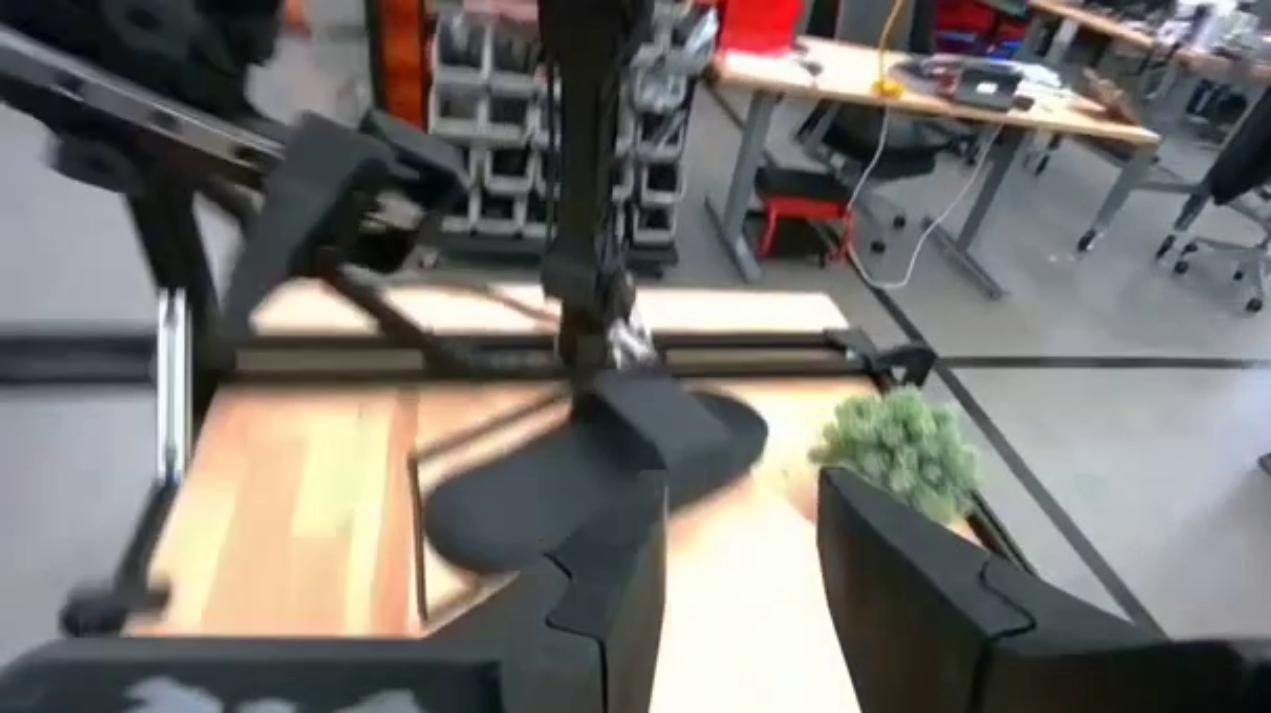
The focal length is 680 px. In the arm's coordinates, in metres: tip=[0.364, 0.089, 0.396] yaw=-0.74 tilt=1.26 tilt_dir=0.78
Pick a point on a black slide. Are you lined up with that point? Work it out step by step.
Black slide: at (506, 510)
Going straight down, the gripper lands: below the image
Error right in the image ~ -0.073 m
Error up in the image ~ 0.180 m
Image right, in the arm's axes = (cos(yaw), sin(yaw)) = (cos(-0.74), sin(-0.74)) = (0.738, -0.674)
Image up, in the arm's axes = (-sin(yaw), cos(yaw)) = (0.674, 0.738)
Move = error right * image right + error up * image up = -0.073 * (0.738, -0.674) + 0.180 * (0.674, 0.738) = (0.067, 0.182) m
New position = tip + move = (0.364, 0.089) + (0.067, 0.182) = (0.431, 0.271) m
Length of the move = sqrt(0.067**2 + 0.182**2) = 0.194 m
Lined up (within 0.02 m)? 0.194 >= 0.02, so no
